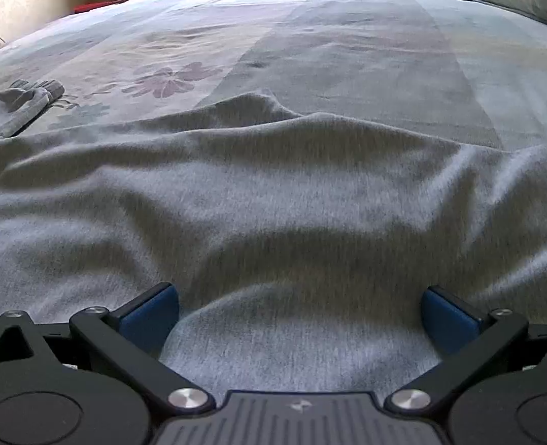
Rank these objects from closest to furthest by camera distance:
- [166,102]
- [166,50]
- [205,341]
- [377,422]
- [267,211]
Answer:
1. [377,422]
2. [205,341]
3. [267,211]
4. [166,102]
5. [166,50]

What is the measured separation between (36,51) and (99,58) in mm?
364

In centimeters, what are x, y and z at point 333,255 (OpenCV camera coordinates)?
(2.4, 1.3, 14.9)

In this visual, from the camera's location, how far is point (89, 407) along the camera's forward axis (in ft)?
0.173

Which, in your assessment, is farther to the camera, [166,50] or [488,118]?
[166,50]

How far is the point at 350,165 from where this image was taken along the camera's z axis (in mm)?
189

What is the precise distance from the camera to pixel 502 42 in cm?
40.1

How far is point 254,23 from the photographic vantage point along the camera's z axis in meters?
0.530

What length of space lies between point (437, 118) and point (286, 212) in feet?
0.503

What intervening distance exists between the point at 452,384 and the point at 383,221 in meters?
0.104

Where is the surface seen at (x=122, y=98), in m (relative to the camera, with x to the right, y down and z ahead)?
(-0.156, -0.124, 0.351)

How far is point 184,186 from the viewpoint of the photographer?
0.197m

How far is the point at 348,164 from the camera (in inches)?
7.44

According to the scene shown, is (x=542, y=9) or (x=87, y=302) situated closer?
(x=87, y=302)

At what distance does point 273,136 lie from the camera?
21.3 cm

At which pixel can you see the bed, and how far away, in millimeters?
(339,20), 497 millimeters

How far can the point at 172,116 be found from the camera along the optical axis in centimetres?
26.0

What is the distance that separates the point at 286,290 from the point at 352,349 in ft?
0.113
